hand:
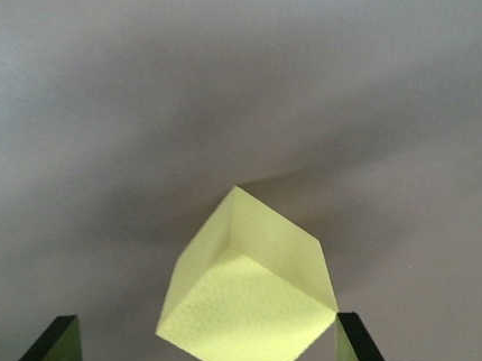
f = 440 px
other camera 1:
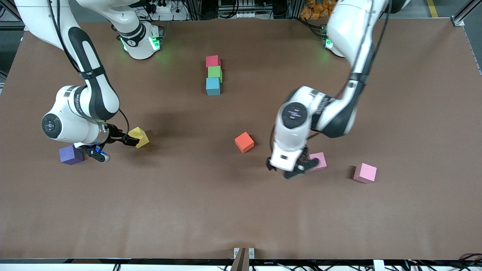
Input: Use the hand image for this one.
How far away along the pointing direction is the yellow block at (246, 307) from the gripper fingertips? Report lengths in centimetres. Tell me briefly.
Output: Roughly 2.6 centimeters ahead of the tips.
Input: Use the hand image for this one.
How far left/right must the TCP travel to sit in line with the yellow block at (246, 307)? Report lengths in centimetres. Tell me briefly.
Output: 1.5 centimeters right or so.
